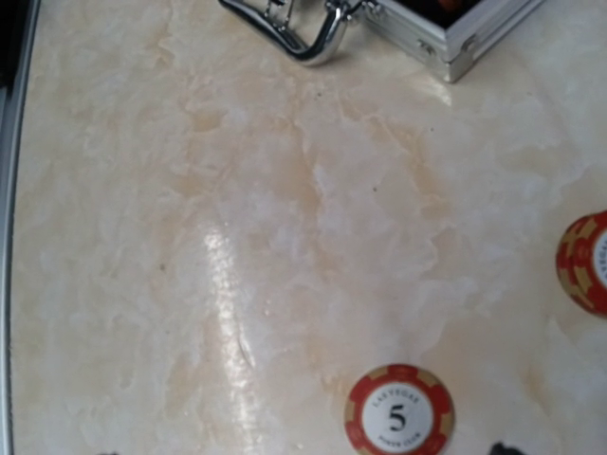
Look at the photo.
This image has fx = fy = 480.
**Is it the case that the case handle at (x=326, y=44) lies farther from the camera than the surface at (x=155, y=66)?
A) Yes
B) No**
B

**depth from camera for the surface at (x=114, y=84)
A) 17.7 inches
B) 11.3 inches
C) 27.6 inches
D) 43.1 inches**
B

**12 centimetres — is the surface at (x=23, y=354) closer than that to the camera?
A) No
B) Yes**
A

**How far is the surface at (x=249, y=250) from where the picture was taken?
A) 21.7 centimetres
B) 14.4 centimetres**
A

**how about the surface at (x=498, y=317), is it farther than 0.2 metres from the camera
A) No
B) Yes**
A

